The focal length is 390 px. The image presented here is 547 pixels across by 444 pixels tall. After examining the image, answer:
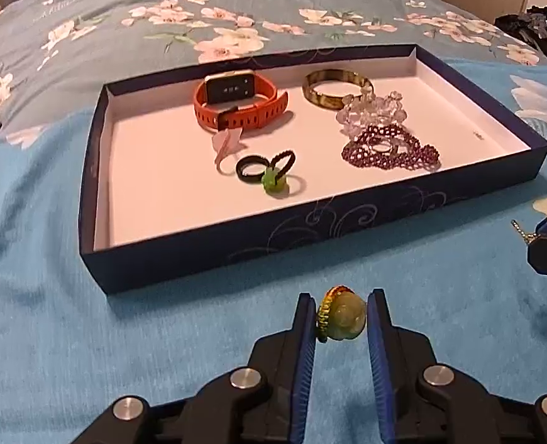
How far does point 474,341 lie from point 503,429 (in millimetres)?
108

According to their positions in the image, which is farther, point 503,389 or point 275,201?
point 275,201

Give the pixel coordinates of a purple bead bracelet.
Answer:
(391, 152)

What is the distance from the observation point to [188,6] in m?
0.735

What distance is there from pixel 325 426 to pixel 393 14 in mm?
951

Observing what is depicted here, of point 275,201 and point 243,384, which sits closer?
point 243,384

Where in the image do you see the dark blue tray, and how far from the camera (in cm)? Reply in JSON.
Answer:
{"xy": [271, 242], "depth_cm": 19.4}

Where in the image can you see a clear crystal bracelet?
(373, 108)

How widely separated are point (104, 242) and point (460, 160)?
0.787ft

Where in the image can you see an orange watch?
[241,101]

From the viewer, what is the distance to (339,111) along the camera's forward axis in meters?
0.280

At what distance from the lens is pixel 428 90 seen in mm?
330

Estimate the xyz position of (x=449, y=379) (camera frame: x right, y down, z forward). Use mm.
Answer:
(37, 35, 74)

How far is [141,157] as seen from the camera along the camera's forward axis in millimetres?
262

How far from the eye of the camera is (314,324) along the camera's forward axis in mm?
112

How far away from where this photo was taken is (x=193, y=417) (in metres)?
0.071

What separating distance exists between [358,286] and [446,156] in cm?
13.6

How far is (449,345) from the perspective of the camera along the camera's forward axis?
0.158 metres

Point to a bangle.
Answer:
(334, 88)

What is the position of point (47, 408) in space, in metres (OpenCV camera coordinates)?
(-0.106, 0.084, 0.139)

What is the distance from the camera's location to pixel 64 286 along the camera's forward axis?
0.185 meters

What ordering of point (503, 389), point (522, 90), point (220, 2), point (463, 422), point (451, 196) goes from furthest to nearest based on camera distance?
point (220, 2)
point (522, 90)
point (451, 196)
point (503, 389)
point (463, 422)
